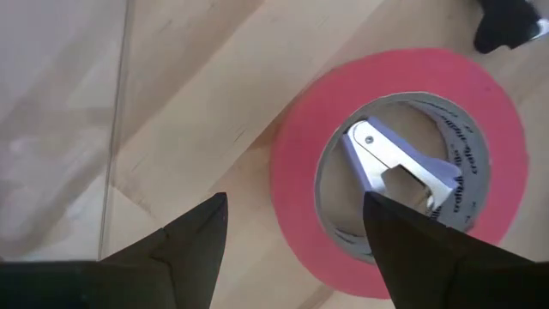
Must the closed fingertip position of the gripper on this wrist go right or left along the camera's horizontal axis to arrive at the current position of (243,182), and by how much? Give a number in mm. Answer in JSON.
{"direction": "left", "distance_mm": 26}

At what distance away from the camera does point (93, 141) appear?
131mm

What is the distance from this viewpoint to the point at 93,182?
5.32 inches

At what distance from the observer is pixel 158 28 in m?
0.126

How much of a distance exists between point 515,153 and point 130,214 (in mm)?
186

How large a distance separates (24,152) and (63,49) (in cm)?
5.1

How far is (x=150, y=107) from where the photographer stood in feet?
0.432

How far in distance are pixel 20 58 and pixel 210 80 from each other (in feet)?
0.268

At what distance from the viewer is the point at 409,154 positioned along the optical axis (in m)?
0.130

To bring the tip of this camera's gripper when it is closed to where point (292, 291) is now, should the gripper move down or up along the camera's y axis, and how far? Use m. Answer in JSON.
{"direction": "down", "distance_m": 0.058}

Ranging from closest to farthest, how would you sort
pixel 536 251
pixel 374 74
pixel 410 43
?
pixel 374 74 → pixel 410 43 → pixel 536 251

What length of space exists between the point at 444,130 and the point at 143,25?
0.154 meters

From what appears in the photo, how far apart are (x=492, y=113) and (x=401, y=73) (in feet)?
0.156

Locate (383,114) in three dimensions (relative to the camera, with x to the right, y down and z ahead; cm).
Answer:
(5.7, -2.2, 14.3)

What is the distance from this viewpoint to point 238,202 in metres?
0.144

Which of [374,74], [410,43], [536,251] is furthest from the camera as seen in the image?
[536,251]

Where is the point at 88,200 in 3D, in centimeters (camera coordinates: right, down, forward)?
(-9.1, 2.2, 13.6)

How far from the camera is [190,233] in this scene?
69 mm

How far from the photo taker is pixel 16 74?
12.1 cm

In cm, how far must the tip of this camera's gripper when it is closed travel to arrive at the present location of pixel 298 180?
1.4

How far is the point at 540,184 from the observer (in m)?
0.160

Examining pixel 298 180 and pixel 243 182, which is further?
pixel 243 182

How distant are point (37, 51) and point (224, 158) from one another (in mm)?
93

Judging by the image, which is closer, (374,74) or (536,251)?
(374,74)

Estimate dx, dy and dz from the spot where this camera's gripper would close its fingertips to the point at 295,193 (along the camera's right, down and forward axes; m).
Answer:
(-0.001, -0.002, 0.012)

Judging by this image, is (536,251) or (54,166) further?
(536,251)

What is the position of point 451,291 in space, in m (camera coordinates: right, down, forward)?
(0.040, 0.030, 0.062)
